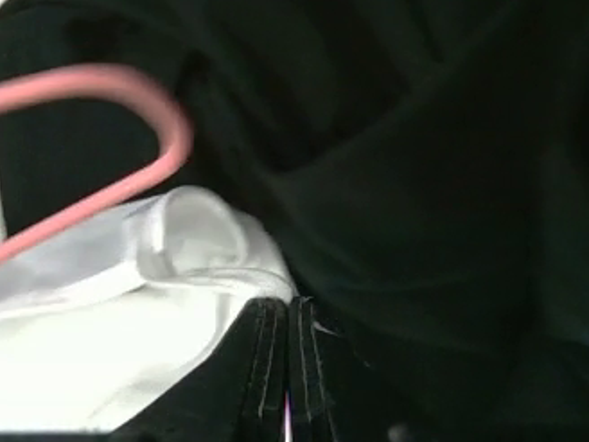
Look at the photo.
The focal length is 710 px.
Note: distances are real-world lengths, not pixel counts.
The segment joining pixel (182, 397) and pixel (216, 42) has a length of 13 centimetres.
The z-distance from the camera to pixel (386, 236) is 18 centimetres.
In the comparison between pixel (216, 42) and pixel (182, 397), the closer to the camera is pixel (182, 397).
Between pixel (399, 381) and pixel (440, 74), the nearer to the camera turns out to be pixel (440, 74).
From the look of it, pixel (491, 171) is 18 centimetres from the camera.
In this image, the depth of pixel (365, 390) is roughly 9 centimetres.
